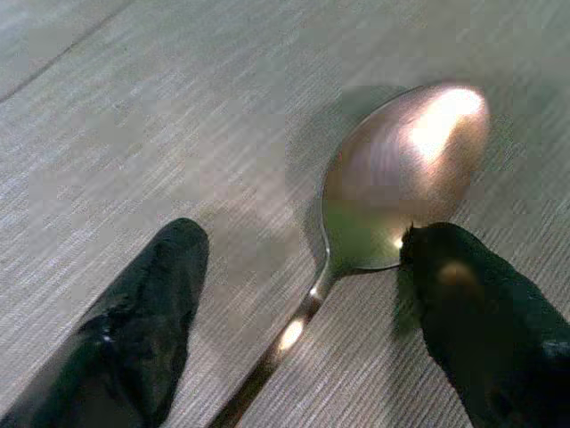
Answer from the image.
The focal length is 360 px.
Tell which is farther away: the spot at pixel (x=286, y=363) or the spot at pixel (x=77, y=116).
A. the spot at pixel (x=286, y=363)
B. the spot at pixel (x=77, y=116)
B. the spot at pixel (x=77, y=116)
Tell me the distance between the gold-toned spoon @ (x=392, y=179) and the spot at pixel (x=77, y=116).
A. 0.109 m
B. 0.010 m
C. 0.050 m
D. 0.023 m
A. 0.109 m
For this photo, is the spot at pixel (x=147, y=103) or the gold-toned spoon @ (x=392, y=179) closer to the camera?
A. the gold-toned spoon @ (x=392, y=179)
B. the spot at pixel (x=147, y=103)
A. the gold-toned spoon @ (x=392, y=179)
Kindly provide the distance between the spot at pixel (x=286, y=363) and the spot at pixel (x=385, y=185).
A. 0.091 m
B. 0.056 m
B. 0.056 m
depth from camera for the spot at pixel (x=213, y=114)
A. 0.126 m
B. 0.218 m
A. 0.126 m
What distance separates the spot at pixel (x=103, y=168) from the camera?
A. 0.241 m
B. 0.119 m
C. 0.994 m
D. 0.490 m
B. 0.119 m
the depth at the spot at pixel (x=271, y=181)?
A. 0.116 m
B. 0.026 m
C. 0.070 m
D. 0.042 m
A. 0.116 m
